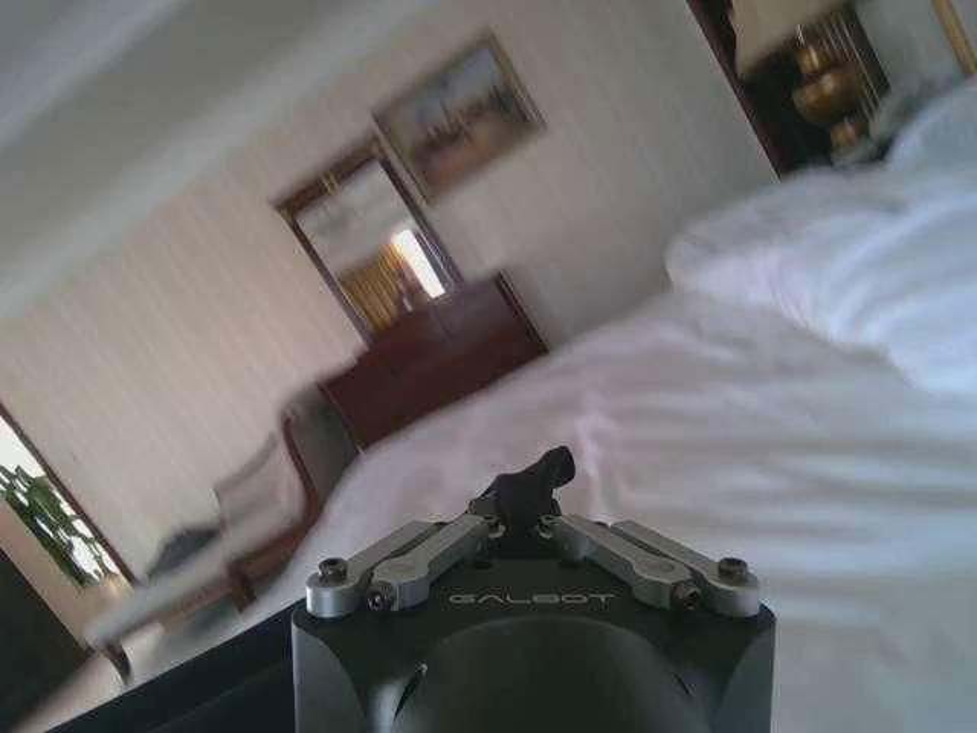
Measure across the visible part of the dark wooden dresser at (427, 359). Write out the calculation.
True size ≈ 113.9 cm
Opposite edges: (338, 410), (521, 308)
Size in pixels = √((521 − 338)² + (410 − 308)²) = 210 px
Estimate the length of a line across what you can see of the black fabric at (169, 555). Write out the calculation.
True size ≈ 44.6 cm
Opposite edges: (147, 572), (209, 525)
Size in pixels = √((209 − 147)² + (572 − 525)²) = 78 px
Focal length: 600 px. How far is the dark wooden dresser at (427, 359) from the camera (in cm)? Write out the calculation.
Distance from the camera = focal length × true size ÷ size in pixels = 600 × 113.9 ÷ 210 = 325.4 cm
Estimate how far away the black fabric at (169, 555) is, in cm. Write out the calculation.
Distance from the camera = focal length × true size ÷ size in pixels = 600 × 44.6 ÷ 78 = 343.1 cm
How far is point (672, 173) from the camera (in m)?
3.334
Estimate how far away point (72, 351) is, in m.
3.811
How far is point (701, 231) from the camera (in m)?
1.362
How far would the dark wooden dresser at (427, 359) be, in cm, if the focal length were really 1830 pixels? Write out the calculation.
Distance from the camera = focal length × true size ÷ size in pixels = 1830 × 113.9 ÷ 210 = 992.6 cm
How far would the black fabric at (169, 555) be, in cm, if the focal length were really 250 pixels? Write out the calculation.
Distance from the camera = focal length × true size ÷ size in pixels = 250 × 44.6 ÷ 78 = 142.9 cm
